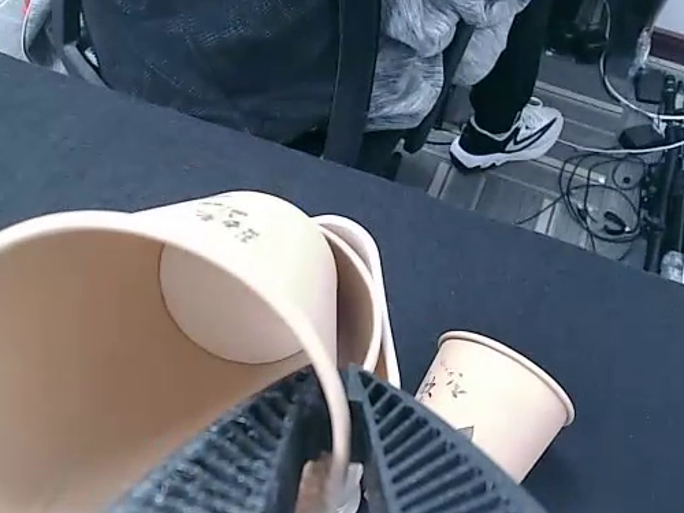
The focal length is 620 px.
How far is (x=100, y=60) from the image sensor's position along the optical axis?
2.781 ft

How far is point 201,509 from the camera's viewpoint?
0.09 m

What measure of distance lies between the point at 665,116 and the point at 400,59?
3.661ft

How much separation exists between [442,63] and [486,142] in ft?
2.12

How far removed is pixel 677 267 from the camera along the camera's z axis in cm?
122.5

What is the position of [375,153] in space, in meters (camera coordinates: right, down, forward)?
(0.046, -0.139, 0.847)

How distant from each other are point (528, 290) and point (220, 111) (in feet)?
1.70

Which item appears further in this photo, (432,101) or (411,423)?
(432,101)

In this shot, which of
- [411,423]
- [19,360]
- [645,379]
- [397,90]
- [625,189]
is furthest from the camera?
[625,189]

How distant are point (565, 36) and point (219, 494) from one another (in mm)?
1815

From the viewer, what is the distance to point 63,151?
42.7 cm

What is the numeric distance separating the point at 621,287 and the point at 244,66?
19.38 inches

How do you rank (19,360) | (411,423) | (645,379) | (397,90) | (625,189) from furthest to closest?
(625,189)
(397,90)
(645,379)
(19,360)
(411,423)

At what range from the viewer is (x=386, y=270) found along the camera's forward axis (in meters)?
0.38

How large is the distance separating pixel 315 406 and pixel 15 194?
35.5cm

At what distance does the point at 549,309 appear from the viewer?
0.37 metres

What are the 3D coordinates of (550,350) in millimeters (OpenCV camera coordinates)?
(120, 55, 353)

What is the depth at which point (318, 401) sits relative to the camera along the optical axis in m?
0.12

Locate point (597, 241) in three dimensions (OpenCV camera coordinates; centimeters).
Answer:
(57.0, -3.4, 136.7)

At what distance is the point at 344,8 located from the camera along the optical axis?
63.6cm

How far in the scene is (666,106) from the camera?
159.4cm

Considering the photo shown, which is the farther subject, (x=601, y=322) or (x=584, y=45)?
(x=584, y=45)

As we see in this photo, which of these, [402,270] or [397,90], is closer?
[402,270]
